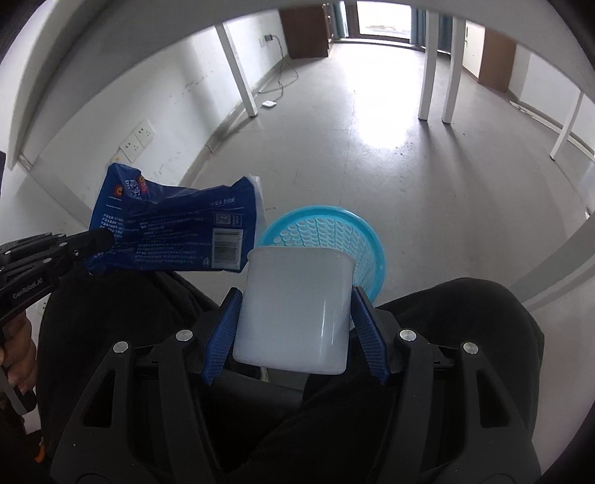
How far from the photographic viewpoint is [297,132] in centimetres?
108.5

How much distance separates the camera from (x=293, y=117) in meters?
1.172

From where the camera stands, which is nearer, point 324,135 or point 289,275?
point 289,275

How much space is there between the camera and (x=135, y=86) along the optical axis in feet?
1.830

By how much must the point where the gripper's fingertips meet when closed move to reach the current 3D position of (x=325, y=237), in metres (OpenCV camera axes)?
(0.075, -0.031, 0.452)

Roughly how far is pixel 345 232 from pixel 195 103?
968 millimetres

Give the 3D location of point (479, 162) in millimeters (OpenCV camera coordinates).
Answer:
(891, -353, 800)

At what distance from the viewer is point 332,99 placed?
4.028ft

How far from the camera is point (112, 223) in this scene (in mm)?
131

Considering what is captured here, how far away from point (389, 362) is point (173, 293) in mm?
263

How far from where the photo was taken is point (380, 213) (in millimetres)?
762

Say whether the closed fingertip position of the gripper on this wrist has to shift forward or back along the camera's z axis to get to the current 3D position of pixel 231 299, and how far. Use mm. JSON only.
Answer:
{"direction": "back", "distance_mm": 31}

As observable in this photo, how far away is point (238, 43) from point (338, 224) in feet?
4.676

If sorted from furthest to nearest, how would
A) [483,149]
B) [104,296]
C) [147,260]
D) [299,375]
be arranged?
1. [483,149]
2. [299,375]
3. [104,296]
4. [147,260]

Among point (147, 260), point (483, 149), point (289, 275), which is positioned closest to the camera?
point (289, 275)

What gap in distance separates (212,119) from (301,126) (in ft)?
1.604

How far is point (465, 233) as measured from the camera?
654 mm

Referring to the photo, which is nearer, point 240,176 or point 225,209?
point 225,209

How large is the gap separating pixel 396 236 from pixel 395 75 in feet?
4.997

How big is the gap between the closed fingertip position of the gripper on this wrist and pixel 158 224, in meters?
0.106

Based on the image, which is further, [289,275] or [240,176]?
[240,176]

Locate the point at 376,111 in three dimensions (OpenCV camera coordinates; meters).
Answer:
(0.453, -0.699, 1.097)

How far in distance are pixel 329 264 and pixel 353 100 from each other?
1.409 m

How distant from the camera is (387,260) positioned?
26.42 inches

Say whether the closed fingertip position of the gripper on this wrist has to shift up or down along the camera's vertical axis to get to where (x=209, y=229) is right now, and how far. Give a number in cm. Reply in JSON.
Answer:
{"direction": "up", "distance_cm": 4.0}

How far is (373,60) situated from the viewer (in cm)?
163.1

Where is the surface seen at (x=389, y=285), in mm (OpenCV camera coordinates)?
(277, 148, 630)
